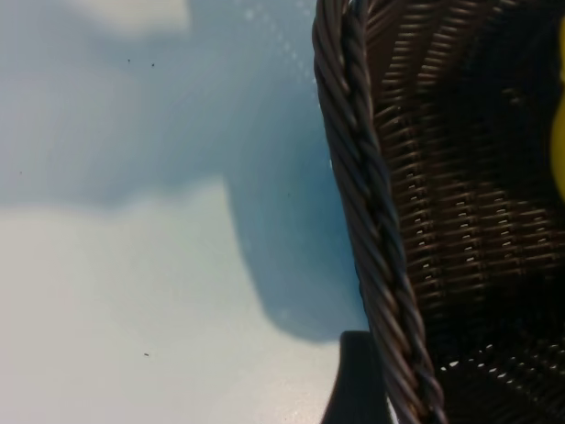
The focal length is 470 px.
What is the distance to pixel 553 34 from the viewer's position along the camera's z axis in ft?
0.487

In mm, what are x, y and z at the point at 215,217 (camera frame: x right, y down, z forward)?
(-21, 2, 150)

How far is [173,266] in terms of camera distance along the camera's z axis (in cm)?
14.7

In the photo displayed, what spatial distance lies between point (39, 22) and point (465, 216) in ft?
0.470

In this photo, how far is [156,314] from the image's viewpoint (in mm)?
147

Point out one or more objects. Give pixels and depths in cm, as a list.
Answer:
- basket [372, 225]: 11.4 cm

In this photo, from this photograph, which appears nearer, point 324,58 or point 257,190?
point 324,58

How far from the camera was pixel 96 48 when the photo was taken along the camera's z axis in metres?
0.137

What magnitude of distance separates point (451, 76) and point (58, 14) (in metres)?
0.120

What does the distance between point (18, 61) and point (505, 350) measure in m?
0.178

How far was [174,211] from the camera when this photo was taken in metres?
0.146

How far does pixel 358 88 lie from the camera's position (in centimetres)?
11.0

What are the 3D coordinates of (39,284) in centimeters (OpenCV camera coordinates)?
(-6.9, 2.1, 13.8)

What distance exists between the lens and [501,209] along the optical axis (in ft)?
0.537

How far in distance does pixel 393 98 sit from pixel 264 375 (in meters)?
0.100

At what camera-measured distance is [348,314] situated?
16.4cm
